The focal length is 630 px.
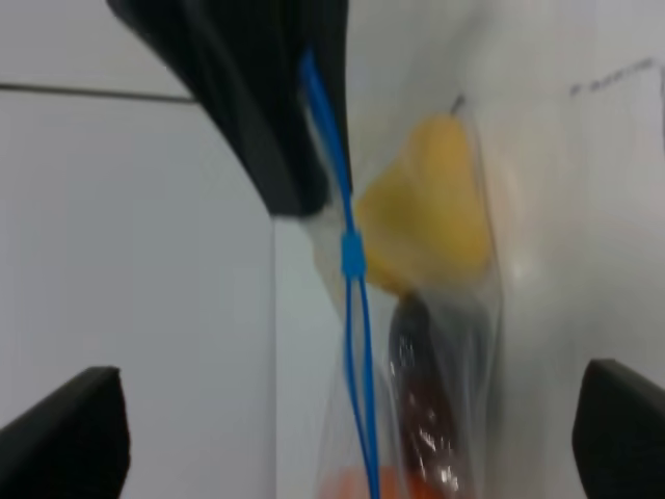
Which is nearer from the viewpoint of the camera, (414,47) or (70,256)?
(414,47)

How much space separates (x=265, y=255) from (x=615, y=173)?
38.8 cm

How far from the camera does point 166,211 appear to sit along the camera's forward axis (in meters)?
0.568

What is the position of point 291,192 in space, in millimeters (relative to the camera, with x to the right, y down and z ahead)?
(-11, -15, 176)

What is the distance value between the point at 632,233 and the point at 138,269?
43.0 cm

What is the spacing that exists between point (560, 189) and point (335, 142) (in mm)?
138

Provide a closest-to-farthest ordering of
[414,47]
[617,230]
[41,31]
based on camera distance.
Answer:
[617,230], [414,47], [41,31]

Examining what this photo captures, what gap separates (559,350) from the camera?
0.278 metres

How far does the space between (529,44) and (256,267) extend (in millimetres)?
364

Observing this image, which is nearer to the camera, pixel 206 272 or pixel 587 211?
pixel 587 211

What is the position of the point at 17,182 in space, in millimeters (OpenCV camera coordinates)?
(-263, -52, 533)

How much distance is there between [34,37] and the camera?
53.6 centimetres

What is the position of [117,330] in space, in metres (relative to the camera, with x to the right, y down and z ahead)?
(-0.189, 0.075, 0.562)

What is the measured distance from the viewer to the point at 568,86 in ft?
0.876

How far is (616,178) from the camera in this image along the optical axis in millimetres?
249

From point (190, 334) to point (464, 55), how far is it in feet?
1.205

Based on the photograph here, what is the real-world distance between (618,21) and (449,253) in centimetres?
13.3

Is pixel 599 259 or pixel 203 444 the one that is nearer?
pixel 599 259

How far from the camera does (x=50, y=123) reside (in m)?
0.540

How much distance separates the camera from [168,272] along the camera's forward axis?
0.571 meters

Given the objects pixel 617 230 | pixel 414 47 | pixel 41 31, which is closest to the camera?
pixel 617 230

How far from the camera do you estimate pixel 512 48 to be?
29.4 centimetres

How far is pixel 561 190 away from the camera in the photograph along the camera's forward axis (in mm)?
273
